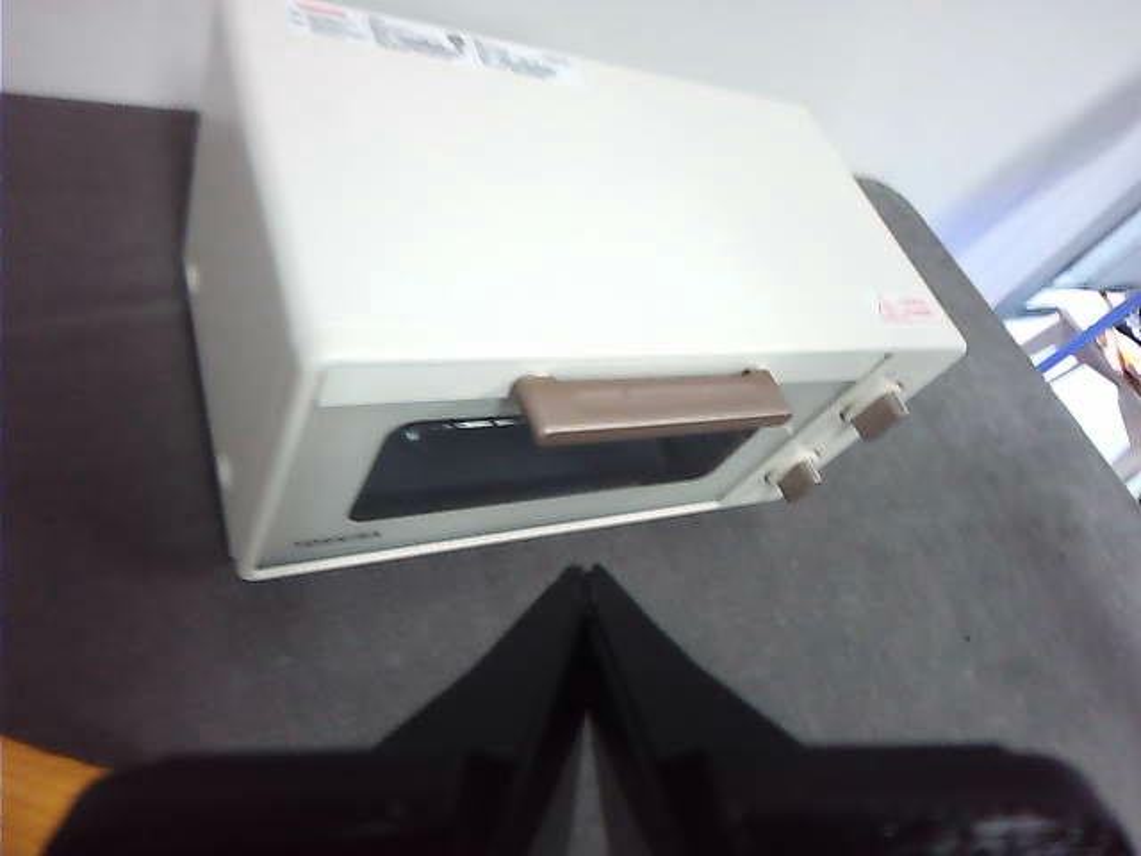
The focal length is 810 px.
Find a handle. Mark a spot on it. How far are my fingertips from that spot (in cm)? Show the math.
Where the fingertips would meet: pixel (590, 623), depth ≈ 12.3 cm
Handle: pixel (567, 411), depth ≈ 31.2 cm
Forward = object depth - fingertip depth = 31.2 - 12.3 = 18.9 cm
Right of the fingertips ≈ -0.7 cm
Down from the fingertips ≈ -3.7 cm
Straight-line distance = √(forward² + right² + down²) = √(18.9² + (-0.7)² + (-3.7)²) = 19.3 cm
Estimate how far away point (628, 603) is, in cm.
11.1
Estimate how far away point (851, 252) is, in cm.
45.3
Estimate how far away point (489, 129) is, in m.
0.378
